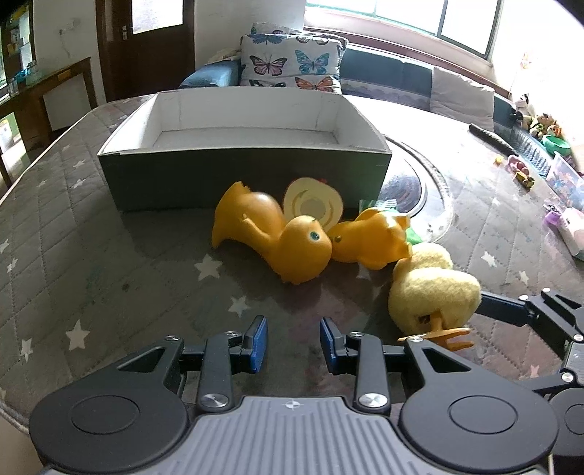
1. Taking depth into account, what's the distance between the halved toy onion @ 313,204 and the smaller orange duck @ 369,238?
The segment joining the halved toy onion @ 313,204 and the smaller orange duck @ 369,238 has a length of 5.9 centimetres.
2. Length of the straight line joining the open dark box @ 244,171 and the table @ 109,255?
The table @ 109,255 lies at a distance from the open dark box @ 244,171 of about 14.2 centimetres.
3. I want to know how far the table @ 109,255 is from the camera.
From where the picture was taken, the table @ 109,255 is about 19.9 centimetres away.
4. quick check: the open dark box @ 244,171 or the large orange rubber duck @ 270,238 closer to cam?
Of the open dark box @ 244,171 and the large orange rubber duck @ 270,238, the one in front from the camera's view is the large orange rubber duck.
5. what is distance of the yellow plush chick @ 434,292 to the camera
The distance between the lens and the yellow plush chick @ 434,292 is 14.2 centimetres.
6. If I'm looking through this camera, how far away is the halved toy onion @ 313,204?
The estimated depth of the halved toy onion @ 313,204 from the camera is 21.5 centimetres.
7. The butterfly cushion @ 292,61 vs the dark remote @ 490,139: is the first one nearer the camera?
No
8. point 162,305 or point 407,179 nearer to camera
Between point 162,305 and point 407,179, the lens is nearest to point 162,305.
